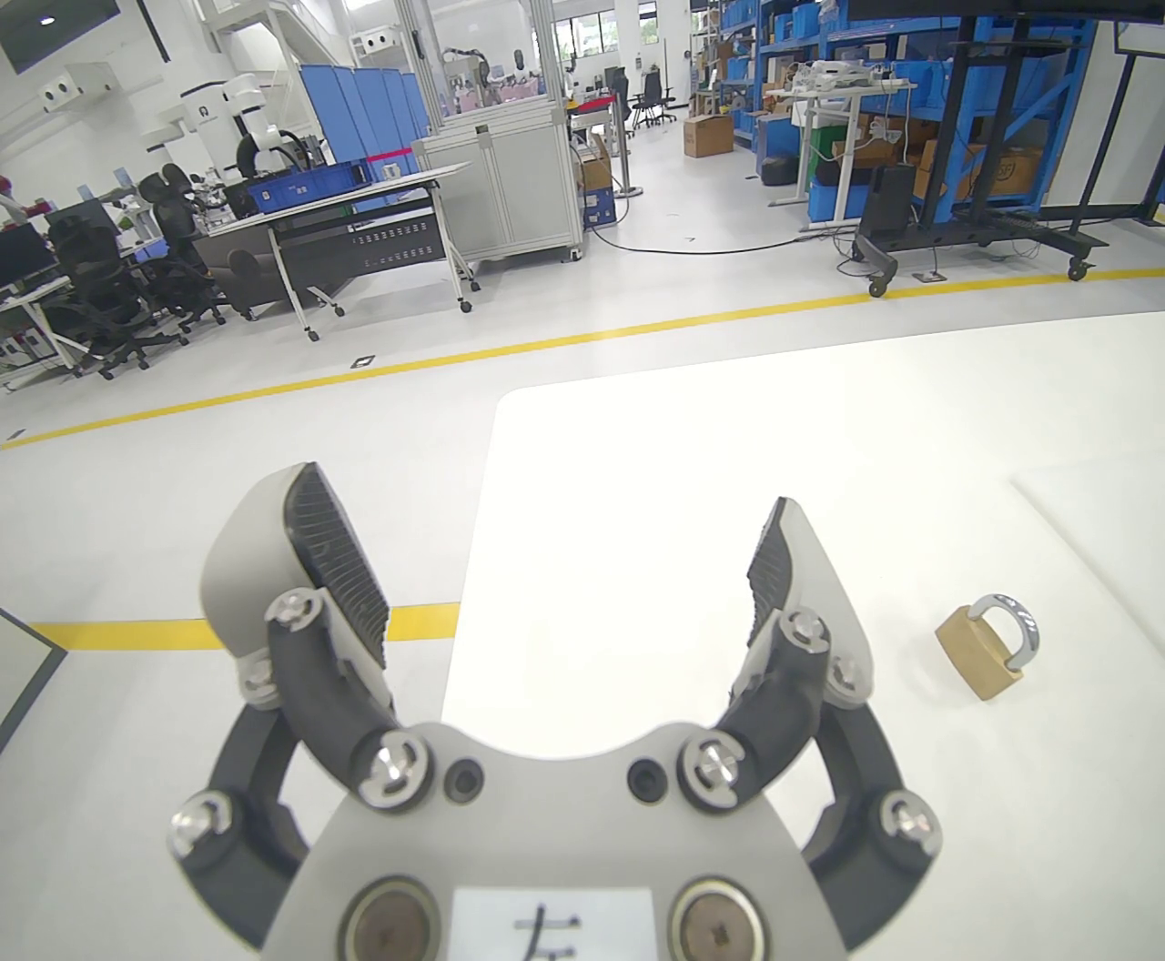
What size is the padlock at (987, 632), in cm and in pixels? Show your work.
Real size ≈ 4.5 cm
Edges: (968, 606), (1020, 678)
Size in the image = √((1020 - 968)² + (678 - 606)²) = 89 px
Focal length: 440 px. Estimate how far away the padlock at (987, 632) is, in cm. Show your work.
Distance from the camera = focal length × real size / size in the image = 440 × 4.5 / 89 = 22.2 cm
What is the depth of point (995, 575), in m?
0.28
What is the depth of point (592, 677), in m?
0.28
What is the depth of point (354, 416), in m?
2.02
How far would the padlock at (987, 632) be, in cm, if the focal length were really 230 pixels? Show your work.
Distance from the camera = focal length × real size / size in the image = 230 × 4.5 / 89 = 11.6 cm
